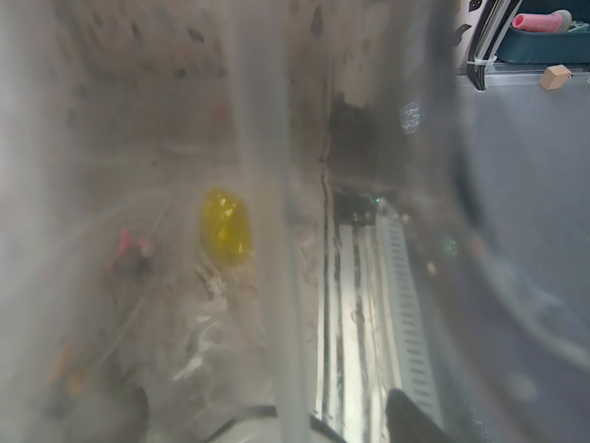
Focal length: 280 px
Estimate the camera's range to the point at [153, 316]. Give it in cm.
40.3 cm

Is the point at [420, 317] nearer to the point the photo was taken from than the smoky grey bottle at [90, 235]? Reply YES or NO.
YES

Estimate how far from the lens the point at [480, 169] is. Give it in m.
0.542 m

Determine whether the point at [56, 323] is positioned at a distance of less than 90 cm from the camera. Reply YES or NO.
YES

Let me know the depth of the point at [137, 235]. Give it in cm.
48.3 cm

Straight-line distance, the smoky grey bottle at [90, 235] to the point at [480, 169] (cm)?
72.3 cm

